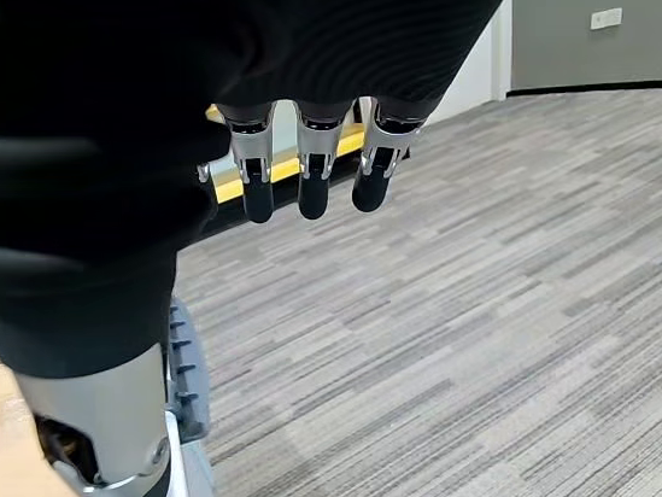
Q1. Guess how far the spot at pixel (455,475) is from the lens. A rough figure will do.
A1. 21 inches

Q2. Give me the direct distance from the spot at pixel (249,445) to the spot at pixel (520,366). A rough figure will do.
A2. 19 inches

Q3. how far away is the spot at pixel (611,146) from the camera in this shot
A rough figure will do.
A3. 55 inches

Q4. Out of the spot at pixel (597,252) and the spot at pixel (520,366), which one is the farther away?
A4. the spot at pixel (597,252)

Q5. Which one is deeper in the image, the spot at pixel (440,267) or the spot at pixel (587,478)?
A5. the spot at pixel (440,267)

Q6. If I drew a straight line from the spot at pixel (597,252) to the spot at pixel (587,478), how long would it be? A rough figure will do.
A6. 23 inches

